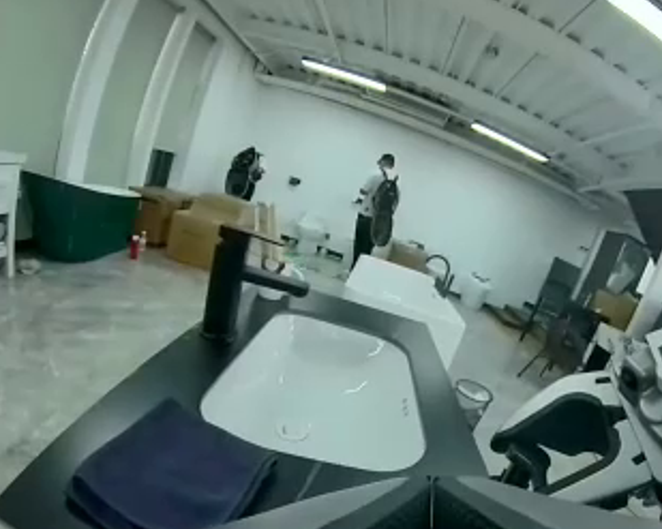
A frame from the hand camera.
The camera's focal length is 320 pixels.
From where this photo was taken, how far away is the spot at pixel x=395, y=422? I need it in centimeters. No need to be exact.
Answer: about 50 cm
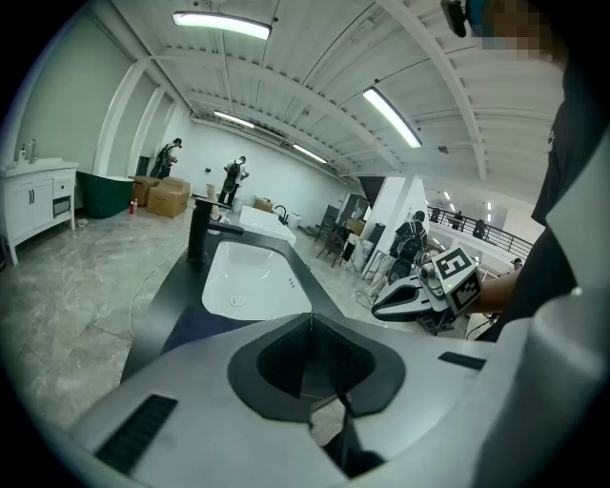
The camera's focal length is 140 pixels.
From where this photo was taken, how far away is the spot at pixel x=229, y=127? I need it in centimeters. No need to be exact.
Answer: about 345 cm
